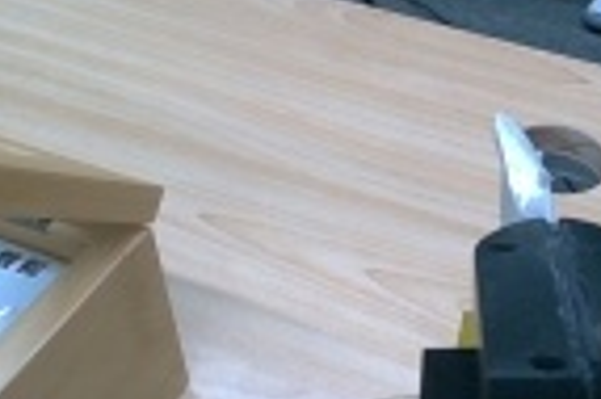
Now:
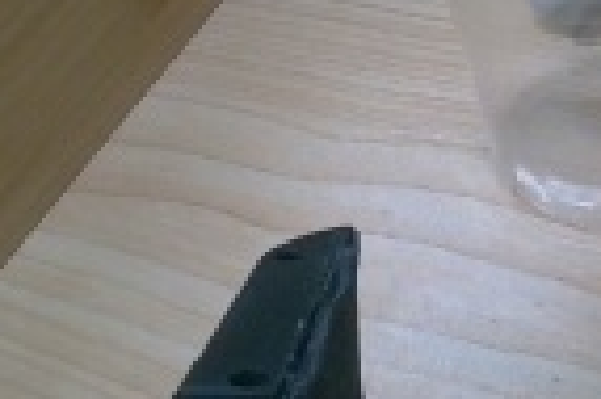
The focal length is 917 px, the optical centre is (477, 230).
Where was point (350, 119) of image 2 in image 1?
out of view
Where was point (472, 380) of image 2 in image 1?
out of view
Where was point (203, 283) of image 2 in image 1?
out of view
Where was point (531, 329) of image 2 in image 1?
out of view
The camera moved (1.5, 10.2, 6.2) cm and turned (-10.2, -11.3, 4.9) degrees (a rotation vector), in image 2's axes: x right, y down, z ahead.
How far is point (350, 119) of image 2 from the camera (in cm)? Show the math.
Match in image 1: out of view, so can't triangulate
Depth by eye ≈ 21.2 cm
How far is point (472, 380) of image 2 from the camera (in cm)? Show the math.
Match in image 1: out of view, so can't triangulate
Depth by eye ≈ 16.9 cm
